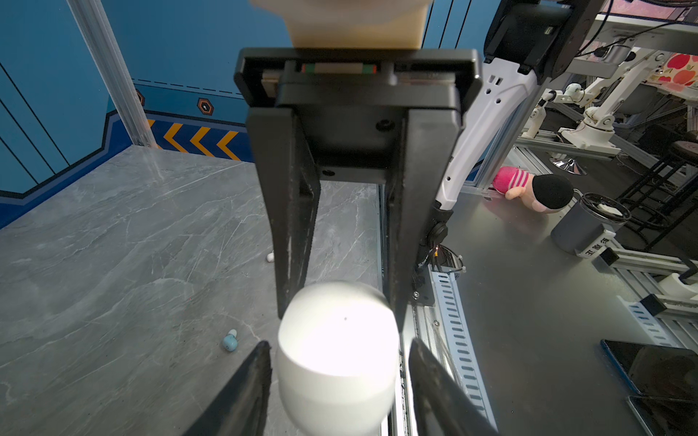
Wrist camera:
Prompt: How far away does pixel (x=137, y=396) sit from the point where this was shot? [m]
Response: 0.30

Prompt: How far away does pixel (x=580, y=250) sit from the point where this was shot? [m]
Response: 0.54

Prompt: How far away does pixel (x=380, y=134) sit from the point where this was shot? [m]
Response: 0.11

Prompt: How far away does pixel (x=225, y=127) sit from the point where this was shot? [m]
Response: 0.71

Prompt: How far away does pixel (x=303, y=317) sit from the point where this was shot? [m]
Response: 0.08

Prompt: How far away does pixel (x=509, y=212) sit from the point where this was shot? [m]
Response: 0.64

